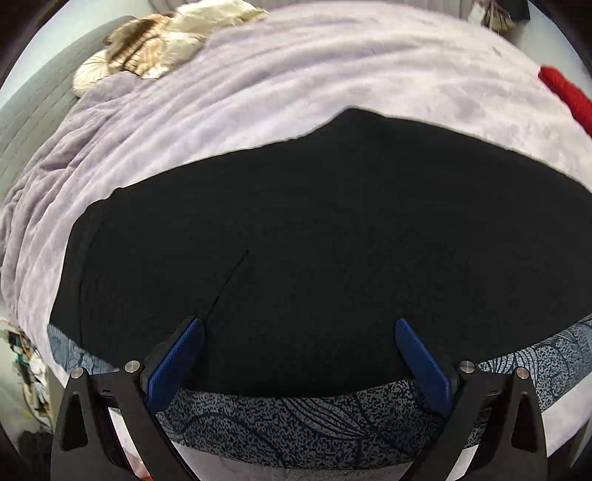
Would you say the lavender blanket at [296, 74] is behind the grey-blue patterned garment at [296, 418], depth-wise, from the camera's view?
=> Yes.
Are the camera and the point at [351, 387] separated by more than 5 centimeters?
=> Yes.
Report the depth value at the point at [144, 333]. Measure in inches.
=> 4.5 inches.
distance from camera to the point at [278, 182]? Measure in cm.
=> 14.7 centimeters.
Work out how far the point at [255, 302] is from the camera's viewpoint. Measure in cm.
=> 11.4 centimeters.
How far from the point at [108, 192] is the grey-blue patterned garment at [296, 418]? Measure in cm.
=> 28.6 centimeters.
